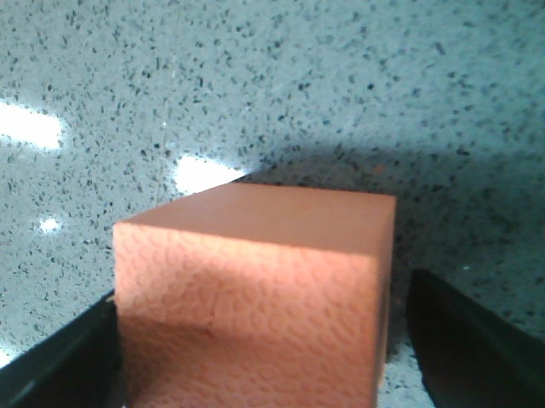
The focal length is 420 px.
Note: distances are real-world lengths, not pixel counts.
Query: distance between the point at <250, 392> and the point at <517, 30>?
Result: ~11.5 cm.
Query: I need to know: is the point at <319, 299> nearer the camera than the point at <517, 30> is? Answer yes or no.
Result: Yes.
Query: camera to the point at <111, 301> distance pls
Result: ~10.0 cm.
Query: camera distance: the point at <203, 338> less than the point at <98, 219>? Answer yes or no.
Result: Yes.
